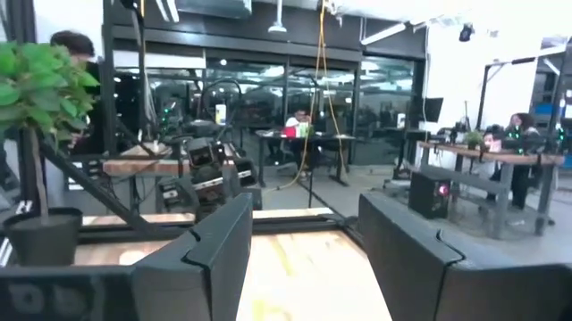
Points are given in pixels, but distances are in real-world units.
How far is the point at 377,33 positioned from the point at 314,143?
94.55 inches

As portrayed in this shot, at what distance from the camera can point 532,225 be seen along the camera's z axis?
271.7 cm

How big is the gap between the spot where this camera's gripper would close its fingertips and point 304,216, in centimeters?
76.0

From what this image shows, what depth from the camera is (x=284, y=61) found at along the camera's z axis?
4806 mm

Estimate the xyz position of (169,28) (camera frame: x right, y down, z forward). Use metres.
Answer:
(-1.781, -2.074, 4.482)

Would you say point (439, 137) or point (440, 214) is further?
point (439, 137)

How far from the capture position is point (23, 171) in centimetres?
60.0

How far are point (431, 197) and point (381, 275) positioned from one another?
3.287 m

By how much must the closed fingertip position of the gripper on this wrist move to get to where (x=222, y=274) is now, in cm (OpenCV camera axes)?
(-2.5, 0.8, -4.2)

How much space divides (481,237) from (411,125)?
1.896 meters

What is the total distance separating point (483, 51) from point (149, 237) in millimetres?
4881

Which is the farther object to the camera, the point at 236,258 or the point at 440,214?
the point at 440,214

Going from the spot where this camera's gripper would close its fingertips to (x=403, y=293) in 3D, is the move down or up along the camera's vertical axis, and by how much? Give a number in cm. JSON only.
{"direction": "down", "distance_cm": 1.7}

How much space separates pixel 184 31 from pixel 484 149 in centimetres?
434.9

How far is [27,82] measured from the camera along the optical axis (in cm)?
46.2

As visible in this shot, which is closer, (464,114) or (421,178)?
(421,178)

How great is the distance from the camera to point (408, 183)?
3830 mm

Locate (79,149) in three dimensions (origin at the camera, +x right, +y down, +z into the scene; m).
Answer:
(-1.218, -0.070, 1.717)

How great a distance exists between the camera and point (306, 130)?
4048 mm

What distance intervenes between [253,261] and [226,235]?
0.584 m

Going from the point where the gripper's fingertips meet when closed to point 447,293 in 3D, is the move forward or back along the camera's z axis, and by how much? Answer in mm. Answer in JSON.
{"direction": "back", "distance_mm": 49}

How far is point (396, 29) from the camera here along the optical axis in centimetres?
485.9

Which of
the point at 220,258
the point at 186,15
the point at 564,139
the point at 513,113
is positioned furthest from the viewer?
the point at 186,15

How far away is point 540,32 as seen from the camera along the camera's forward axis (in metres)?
3.539

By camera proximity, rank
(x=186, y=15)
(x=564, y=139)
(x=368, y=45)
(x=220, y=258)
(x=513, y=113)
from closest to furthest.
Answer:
(x=220, y=258) < (x=564, y=139) < (x=513, y=113) < (x=186, y=15) < (x=368, y=45)

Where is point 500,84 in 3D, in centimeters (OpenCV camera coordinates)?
(274.9, -97.3, 362.7)

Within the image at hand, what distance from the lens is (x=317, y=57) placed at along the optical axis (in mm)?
4860
